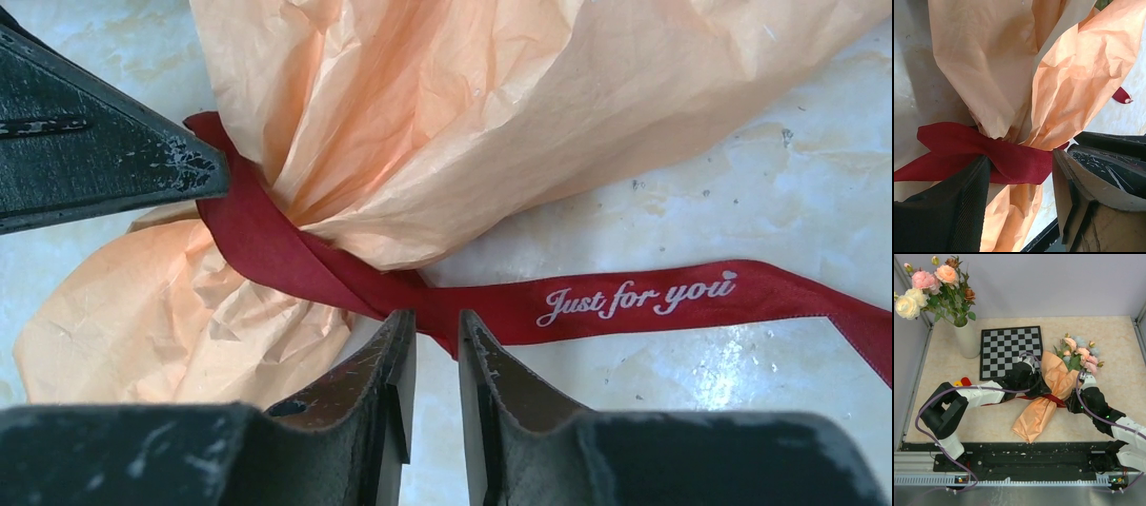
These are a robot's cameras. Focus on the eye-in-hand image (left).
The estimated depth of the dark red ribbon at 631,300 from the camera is 0.17 m.
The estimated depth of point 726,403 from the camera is 0.16 m.
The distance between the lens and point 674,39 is 0.11 m.
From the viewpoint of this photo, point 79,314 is 0.21 m away.
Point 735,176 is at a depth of 0.17 m.
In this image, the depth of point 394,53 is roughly 0.15 m.
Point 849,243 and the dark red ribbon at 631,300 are 0.07 m apart.
